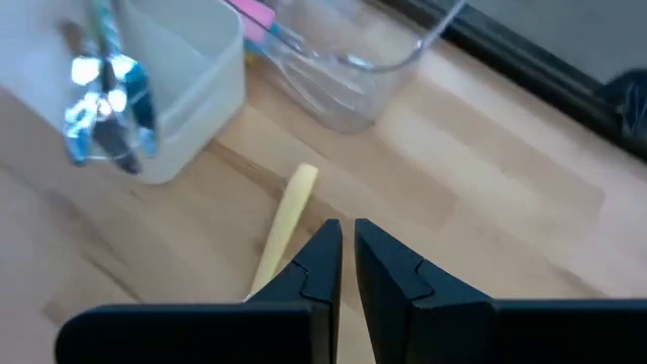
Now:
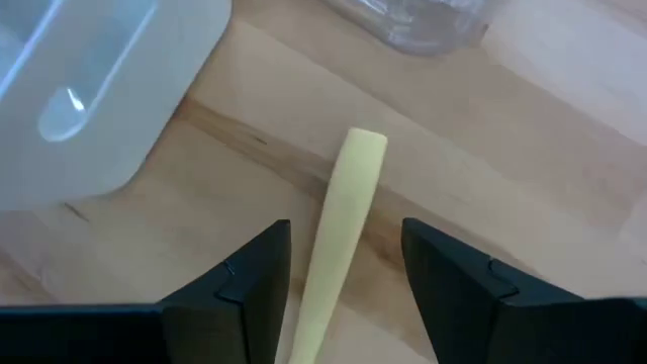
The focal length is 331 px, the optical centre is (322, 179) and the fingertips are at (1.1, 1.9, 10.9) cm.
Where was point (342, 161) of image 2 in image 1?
[293, 179]
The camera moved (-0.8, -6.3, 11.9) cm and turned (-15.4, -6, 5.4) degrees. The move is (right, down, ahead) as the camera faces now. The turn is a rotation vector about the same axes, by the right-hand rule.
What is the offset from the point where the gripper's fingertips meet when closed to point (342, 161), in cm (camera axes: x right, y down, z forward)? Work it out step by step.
Same point in image 1: (293, 179)
Lens distortion: small
Corrected for the turn = (293, 179) rotated by (15.4, 6, -5.4) degrees = (323, 89)
Shift in y = 89 - 161 = -72 px
Pixels from centre = 89 - 179 = -90 px
Depth = (focal length * move down - pixels from centre * move ahead) / shift = (331 * (-6.3) - (-90) * 11.9) / (-72) = (-2085.3 - (-1071)) / (-72) = -1014.3 / (-72) = 14.1 cm
Right of the camera = (x - centre x) * depth / focal length = (342 - 322) * 14.1 / 331 = 0.9 cm
Down from the camera = (y - centre y) * depth / focal length = (161 - 179) * 14.1 / 331 = -0.8 cm
Offset = (right, down, depth) - fingertips = (0.9, -0.8, 14.1) - (1.1, 1.9, 10.9) = (-0.2, -2.7, 3.2) cm
Between the fingers? no
